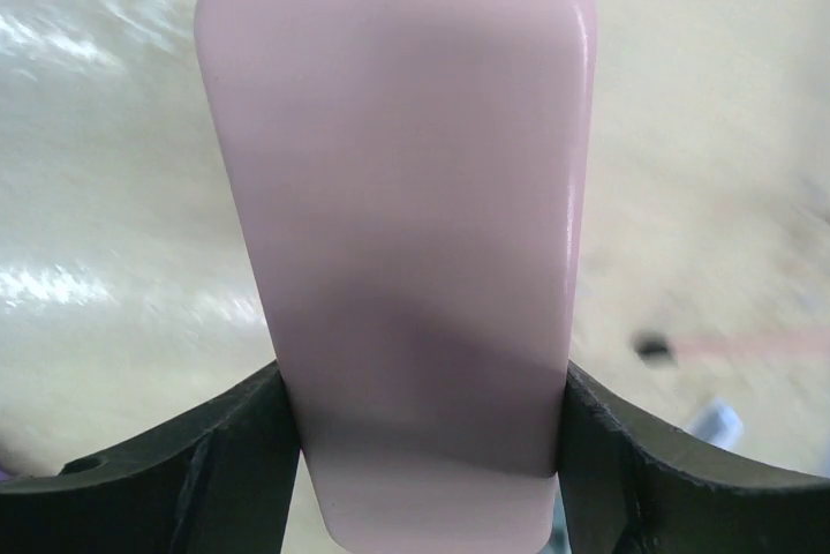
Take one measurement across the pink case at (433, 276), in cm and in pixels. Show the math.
True size ≈ 6.2 cm
Edge pixels: (255, 276), (574, 276)
Size in pixels = 574 - 255 = 319 px
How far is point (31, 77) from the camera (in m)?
0.203
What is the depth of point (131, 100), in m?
0.220
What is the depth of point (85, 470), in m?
0.069
